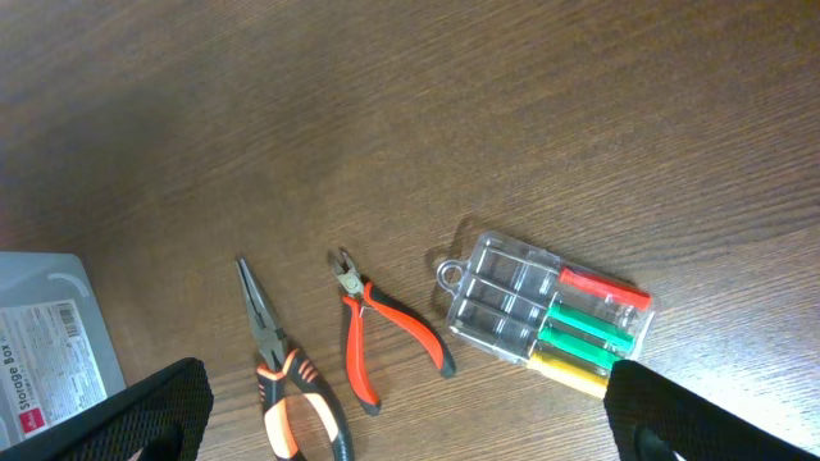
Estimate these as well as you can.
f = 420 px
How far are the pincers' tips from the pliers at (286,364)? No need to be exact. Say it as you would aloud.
eight inches
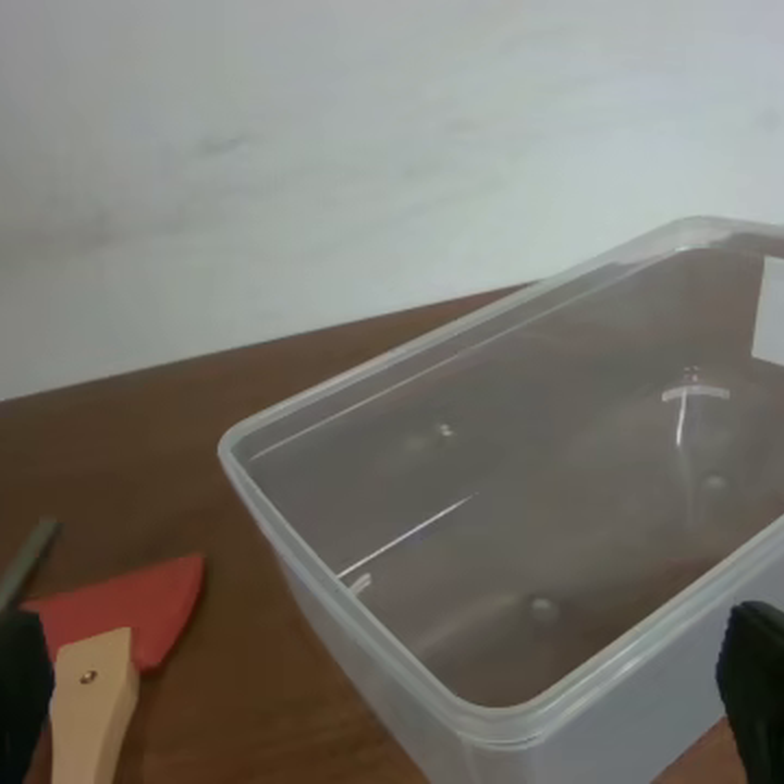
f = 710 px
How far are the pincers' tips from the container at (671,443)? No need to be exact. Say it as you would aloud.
fourteen inches
